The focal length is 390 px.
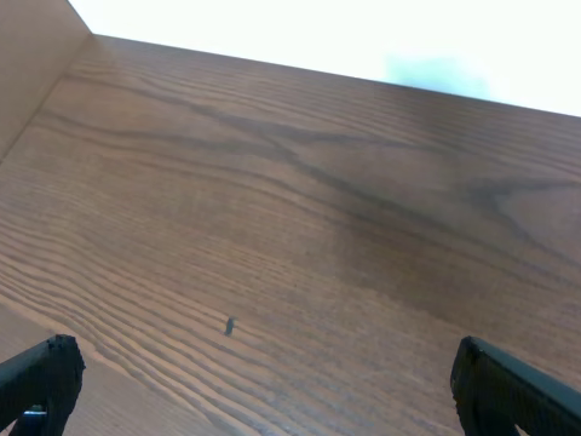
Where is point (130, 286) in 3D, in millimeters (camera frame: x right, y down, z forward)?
(-152, 65, 361)

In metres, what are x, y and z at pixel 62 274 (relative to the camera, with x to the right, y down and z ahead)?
(-0.230, 0.057, 0.378)

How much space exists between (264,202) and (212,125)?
116mm

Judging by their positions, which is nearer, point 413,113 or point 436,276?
point 436,276

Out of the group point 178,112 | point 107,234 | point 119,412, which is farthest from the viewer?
point 178,112

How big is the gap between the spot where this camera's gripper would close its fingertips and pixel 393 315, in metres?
0.24

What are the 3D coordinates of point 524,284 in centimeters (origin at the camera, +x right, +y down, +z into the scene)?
(17.8, 5.0, 31.2)

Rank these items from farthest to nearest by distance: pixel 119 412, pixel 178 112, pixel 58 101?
pixel 58 101 > pixel 178 112 > pixel 119 412

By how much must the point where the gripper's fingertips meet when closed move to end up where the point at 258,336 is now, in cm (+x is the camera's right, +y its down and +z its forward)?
(-1.9, 6.4, 23.0)

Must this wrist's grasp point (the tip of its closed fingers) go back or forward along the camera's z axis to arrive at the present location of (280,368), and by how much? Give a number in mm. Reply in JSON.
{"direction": "forward", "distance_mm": 218}

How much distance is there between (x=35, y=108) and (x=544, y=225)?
569mm

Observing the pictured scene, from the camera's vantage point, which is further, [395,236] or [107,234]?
[107,234]

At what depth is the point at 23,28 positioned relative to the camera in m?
0.43

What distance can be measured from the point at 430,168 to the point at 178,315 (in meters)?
0.26

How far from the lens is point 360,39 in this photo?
37.4 centimetres

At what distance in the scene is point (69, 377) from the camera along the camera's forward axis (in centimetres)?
9.0

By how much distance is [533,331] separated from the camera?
29.8 cm

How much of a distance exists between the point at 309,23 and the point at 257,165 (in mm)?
144

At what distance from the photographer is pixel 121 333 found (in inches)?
13.53

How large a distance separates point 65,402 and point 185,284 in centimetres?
26.9

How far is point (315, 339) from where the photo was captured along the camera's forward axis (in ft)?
1.04

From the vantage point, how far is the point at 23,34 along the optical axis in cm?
43.5

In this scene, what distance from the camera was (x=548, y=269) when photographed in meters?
0.31

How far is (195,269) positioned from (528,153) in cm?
31.1

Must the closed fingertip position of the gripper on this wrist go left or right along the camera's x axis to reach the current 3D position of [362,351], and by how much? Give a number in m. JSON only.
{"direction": "right", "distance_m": 0.063}

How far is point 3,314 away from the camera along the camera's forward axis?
370 millimetres

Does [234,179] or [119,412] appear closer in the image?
[119,412]
